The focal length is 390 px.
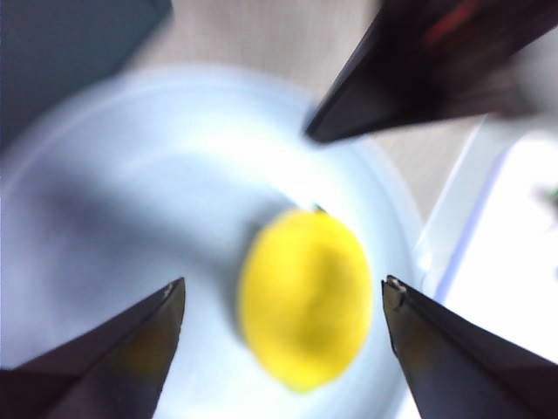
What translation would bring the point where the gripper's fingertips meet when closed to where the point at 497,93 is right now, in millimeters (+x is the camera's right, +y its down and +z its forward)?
(74, -67, 6)

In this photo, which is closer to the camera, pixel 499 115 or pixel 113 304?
pixel 499 115

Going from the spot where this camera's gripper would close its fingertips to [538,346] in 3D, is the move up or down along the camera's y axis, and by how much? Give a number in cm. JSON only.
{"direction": "down", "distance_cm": 8.2}

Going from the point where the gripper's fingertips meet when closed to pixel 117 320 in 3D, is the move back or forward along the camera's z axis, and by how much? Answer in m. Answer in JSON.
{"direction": "back", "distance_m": 0.033}

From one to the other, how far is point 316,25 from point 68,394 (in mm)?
353

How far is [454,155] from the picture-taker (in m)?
0.345

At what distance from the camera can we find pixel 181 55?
32.4 cm

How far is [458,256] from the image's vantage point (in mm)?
321

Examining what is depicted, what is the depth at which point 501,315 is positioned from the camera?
0.316m

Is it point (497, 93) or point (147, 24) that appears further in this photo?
point (147, 24)

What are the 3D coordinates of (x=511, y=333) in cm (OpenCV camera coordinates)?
(17.8, 9.8, 31.4)

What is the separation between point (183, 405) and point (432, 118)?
21.0 cm

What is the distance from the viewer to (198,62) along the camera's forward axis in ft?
1.069

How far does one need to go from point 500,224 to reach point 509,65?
23.8 cm

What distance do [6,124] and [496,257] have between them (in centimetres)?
38.7

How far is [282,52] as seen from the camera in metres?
0.343

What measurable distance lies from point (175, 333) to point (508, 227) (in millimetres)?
312

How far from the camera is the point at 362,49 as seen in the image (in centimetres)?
14.5

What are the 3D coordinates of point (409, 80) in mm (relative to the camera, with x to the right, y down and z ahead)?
(45, -47, 144)

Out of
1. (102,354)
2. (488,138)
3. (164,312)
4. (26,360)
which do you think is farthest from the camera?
(488,138)

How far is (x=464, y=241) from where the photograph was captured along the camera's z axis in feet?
1.071

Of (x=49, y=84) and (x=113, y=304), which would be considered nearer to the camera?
(x=113, y=304)

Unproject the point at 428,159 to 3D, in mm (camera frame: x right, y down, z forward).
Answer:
(122, -43, 339)

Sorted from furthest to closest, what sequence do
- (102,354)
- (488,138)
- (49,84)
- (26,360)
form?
(488,138) > (49,84) > (26,360) > (102,354)

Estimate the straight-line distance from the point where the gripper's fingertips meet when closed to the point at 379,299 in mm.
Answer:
162

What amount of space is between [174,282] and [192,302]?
0.129m

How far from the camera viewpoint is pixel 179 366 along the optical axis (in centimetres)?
24.3
